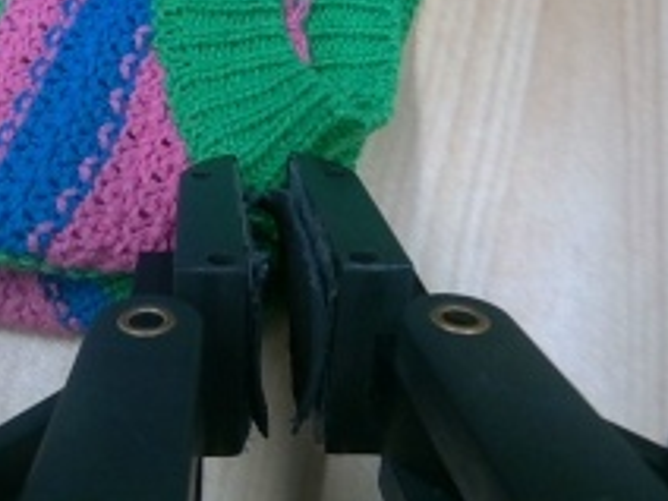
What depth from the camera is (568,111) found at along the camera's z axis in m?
0.13

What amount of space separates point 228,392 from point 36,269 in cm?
3.6

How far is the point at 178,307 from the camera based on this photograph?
0.235 ft

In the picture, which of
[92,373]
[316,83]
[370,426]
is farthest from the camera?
[316,83]

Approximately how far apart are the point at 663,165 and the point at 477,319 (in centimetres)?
6.4

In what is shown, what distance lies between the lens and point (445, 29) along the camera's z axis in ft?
0.43

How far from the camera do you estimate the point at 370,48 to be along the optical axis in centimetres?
11.1

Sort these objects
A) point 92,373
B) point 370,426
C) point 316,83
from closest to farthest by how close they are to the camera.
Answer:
point 92,373 < point 370,426 < point 316,83

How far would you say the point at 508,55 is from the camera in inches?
5.10

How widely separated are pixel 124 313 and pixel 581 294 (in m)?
0.07

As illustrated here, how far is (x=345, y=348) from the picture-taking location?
8.0cm

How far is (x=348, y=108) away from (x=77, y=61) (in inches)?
1.70

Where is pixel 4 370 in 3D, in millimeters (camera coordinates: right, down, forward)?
(-52, 19, 101)

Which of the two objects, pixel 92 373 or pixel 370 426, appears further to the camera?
pixel 370 426

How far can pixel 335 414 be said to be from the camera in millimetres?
83

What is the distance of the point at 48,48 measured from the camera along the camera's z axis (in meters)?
0.10

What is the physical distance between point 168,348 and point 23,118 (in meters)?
0.05

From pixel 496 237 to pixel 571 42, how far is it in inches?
1.64

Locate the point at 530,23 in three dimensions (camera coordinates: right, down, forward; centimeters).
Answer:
(3.5, -4.2, 13.2)

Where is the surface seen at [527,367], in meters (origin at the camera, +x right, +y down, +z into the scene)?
(0.018, 0.011, 0.069)

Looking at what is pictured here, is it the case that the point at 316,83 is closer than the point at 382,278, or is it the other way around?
the point at 382,278

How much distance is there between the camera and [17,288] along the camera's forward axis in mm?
97

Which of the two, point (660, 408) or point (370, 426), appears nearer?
point (370, 426)
